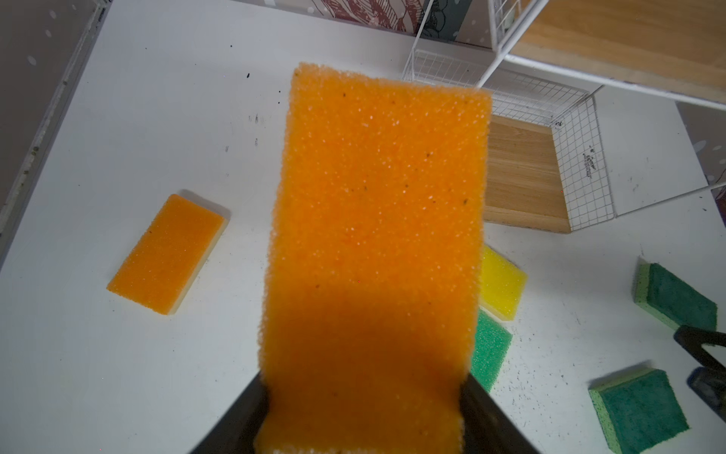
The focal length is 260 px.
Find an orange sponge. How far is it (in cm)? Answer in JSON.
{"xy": [373, 235], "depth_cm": 8.0}
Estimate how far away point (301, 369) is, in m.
0.077
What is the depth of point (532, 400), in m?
0.334
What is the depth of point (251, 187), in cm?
35.0
